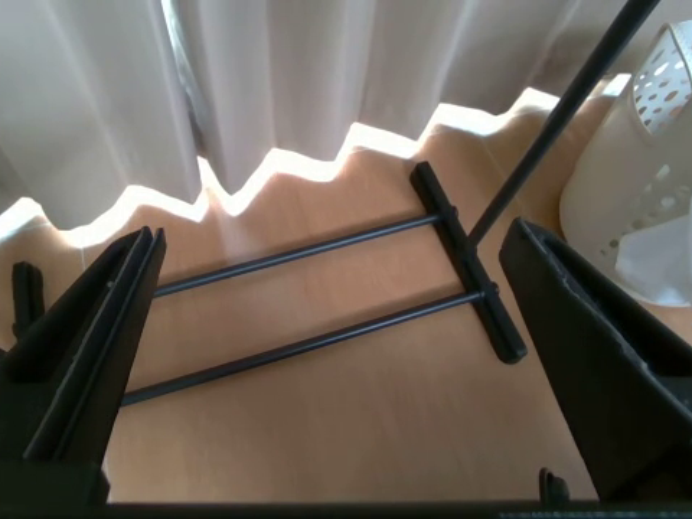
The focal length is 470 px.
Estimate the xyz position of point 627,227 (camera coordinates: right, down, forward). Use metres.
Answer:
(0.432, -0.050, 0.770)

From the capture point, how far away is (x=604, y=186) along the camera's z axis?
78.9 cm

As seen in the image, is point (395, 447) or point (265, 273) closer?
point (395, 447)

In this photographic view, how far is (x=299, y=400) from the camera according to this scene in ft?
2.429

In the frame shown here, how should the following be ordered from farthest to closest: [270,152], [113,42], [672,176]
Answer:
[270,152] → [672,176] → [113,42]

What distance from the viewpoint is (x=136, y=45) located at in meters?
0.564

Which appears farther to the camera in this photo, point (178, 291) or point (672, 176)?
point (178, 291)

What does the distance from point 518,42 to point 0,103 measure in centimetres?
82.8

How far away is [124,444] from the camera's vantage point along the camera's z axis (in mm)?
679

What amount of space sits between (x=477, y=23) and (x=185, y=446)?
828 millimetres

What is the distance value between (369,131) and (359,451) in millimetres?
613

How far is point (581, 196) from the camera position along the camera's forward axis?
0.861m

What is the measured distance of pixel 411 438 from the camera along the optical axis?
73.2 cm

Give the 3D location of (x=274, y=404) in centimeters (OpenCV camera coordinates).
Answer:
(-11.3, 22.7, 73.2)

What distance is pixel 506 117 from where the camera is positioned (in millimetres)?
1060

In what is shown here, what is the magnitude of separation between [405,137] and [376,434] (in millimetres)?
573

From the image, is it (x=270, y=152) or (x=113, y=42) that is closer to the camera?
(x=113, y=42)

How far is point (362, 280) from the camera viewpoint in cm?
84.8

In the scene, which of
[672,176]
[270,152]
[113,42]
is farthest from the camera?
[270,152]

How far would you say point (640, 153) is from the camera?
2.268ft

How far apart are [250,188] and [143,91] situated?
314mm

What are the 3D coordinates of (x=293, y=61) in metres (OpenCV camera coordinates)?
(-0.081, -0.304, 0.716)

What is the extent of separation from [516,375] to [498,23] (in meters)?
0.598
